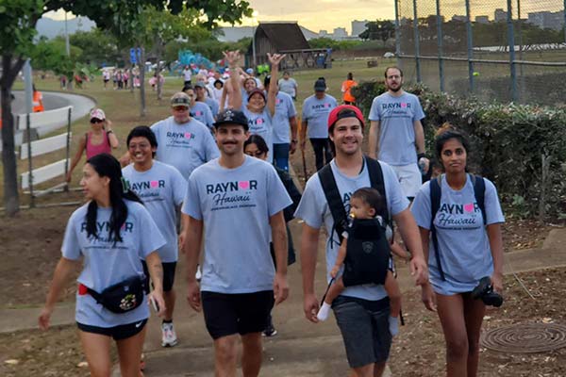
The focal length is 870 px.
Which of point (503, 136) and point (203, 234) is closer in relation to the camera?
point (203, 234)

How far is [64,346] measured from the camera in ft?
24.1

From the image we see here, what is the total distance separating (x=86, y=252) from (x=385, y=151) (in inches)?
194

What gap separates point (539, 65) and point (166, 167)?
643 centimetres

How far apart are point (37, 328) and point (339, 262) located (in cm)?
412

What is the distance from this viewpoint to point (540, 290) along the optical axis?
7.57 meters

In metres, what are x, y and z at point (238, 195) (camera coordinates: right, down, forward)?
(-0.27, 0.04, 5.23)

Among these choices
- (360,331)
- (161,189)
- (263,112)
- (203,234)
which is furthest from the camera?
(263,112)

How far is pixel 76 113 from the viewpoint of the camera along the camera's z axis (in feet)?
128

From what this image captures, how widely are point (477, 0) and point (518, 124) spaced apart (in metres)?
4.70

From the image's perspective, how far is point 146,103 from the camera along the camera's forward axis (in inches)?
1634

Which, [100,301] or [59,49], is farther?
[59,49]

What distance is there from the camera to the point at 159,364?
268 inches

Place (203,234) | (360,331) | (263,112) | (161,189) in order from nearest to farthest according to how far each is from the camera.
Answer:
(360,331)
(203,234)
(161,189)
(263,112)

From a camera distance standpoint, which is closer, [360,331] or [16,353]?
[360,331]

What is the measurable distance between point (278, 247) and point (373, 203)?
0.99 metres

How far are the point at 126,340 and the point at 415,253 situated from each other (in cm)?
175

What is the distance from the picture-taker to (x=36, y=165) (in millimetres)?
18625

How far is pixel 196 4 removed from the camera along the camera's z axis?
11.4 m

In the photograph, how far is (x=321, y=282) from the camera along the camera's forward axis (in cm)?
888

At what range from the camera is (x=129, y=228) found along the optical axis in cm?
503

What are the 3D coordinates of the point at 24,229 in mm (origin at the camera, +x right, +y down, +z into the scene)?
(-3315, 527, 11172)

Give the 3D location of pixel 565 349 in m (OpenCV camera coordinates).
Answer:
(2.02, 1.15, 6.22)
